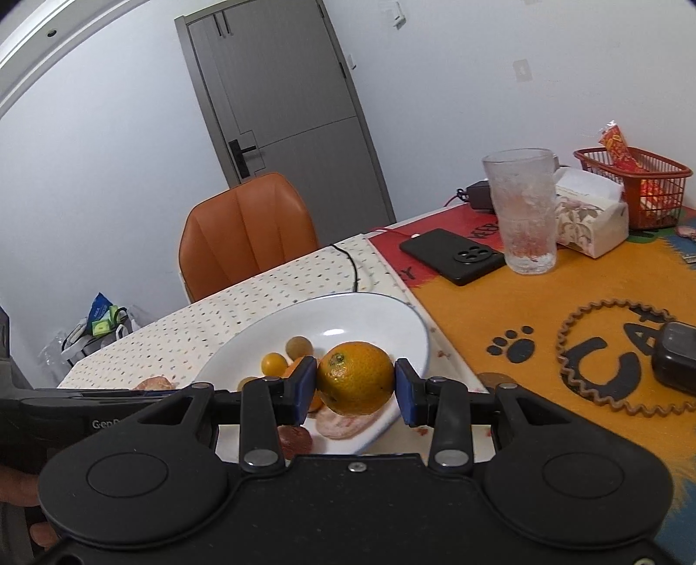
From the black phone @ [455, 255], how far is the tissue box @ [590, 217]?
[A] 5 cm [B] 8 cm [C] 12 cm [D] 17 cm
D
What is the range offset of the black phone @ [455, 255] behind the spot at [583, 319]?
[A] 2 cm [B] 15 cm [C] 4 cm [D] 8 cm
B
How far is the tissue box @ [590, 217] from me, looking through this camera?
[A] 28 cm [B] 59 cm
A
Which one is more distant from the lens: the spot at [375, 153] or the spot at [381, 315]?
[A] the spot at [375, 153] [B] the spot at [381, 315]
A
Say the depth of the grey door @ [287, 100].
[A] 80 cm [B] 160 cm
B
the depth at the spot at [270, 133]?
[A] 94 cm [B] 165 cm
B
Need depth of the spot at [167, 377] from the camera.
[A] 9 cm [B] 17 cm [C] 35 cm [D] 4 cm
C
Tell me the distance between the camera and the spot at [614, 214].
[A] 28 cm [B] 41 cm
A
